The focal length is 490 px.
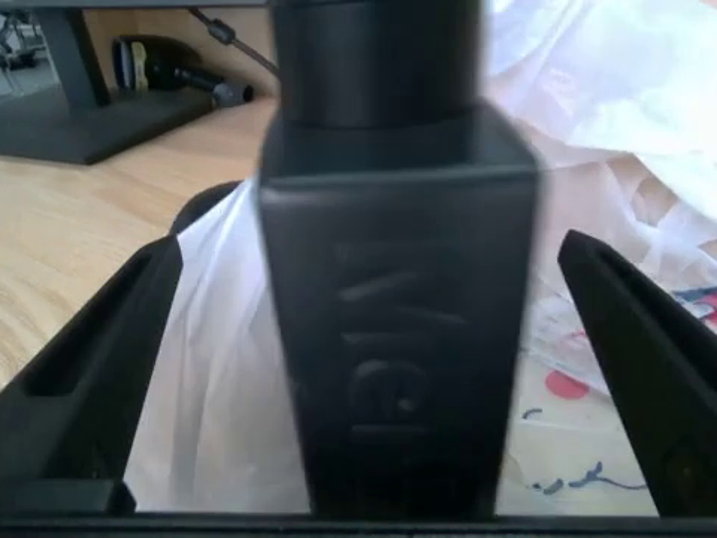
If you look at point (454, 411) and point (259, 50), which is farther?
point (259, 50)

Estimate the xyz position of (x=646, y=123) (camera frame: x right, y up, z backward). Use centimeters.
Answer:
(12.8, 6.5, -22.1)

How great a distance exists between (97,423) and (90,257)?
0.20m

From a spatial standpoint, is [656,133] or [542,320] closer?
[542,320]

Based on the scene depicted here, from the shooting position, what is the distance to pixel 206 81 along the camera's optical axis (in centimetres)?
51.0

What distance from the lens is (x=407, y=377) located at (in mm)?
71

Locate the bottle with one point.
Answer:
(378, 331)

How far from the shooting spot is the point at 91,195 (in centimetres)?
31.7

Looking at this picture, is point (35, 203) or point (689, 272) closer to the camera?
point (689, 272)

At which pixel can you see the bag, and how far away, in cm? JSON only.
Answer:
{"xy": [701, 180], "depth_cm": 21.2}

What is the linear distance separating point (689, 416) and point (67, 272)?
0.25 metres

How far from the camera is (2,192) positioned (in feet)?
1.09

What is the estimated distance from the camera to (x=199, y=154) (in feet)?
1.20

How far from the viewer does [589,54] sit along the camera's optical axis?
0.691 ft

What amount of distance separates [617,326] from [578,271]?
0.064 ft

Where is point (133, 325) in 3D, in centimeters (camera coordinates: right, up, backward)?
(-4.4, -1.1, -9.3)

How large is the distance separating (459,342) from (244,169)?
299 millimetres

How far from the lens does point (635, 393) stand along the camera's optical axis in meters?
0.09

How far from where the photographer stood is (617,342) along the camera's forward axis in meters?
0.10
